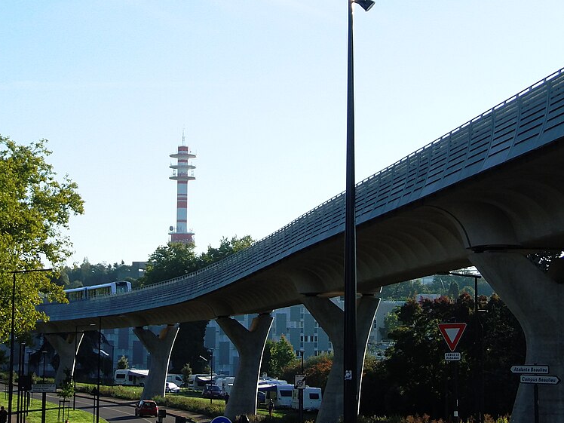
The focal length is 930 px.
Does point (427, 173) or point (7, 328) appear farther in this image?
point (7, 328)

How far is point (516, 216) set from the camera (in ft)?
107

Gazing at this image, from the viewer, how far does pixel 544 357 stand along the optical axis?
31.8 metres

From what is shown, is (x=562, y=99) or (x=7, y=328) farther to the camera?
(x=7, y=328)

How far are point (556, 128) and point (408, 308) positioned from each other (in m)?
41.7

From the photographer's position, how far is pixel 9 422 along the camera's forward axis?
38974 mm

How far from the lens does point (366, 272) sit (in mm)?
48545

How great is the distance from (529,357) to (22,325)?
2847 centimetres

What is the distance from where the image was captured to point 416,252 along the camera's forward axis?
138 feet

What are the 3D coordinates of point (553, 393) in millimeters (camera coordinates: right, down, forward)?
(9341, 6247, 31815)

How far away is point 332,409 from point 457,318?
1387 centimetres

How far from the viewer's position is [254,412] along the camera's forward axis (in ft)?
229

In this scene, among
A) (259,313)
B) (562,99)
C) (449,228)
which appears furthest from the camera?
(259,313)

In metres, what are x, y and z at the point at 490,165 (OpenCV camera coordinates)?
(6.20, -1.37, 27.52)

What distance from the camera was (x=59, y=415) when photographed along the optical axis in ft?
208

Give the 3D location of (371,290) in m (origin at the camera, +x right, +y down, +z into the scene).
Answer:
(5.05, 4.47, 52.64)

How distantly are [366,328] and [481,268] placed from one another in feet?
71.2

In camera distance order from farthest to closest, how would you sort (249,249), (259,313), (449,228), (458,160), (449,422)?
1. (259,313)
2. (249,249)
3. (449,422)
4. (449,228)
5. (458,160)

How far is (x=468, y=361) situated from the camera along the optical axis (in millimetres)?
60691

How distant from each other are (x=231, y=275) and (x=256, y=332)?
12538mm

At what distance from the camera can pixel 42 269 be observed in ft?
165

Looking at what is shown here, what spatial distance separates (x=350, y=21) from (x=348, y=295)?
5221mm

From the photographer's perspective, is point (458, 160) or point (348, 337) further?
point (458, 160)
